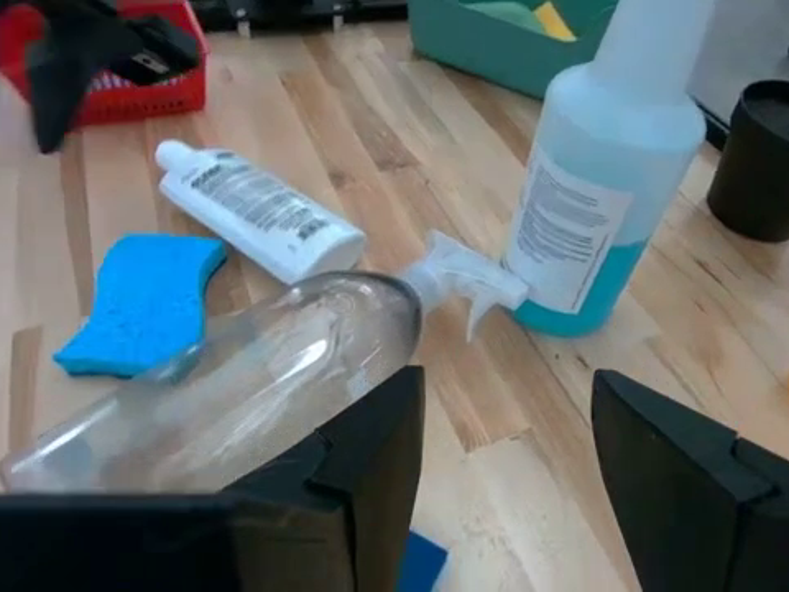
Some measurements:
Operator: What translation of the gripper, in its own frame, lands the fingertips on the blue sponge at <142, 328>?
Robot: Left: 19.7cm, down: 7.0cm, forward: 19.0cm.
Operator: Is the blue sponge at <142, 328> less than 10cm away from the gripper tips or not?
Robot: No.
